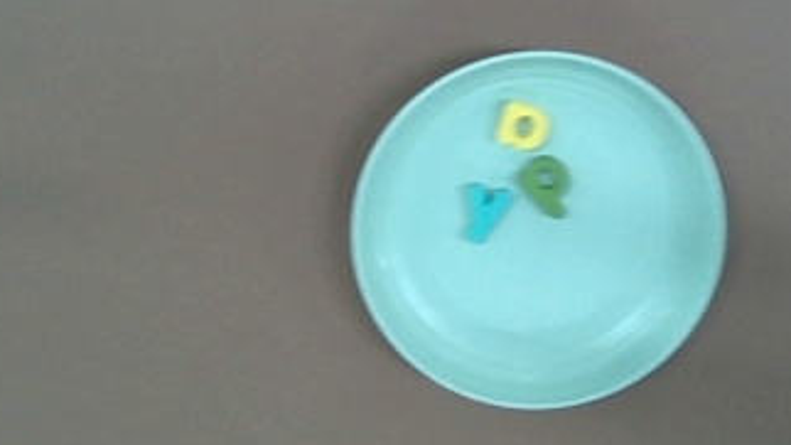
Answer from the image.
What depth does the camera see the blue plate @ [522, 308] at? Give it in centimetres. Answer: 53.9
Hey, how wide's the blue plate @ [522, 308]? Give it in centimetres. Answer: 20.0
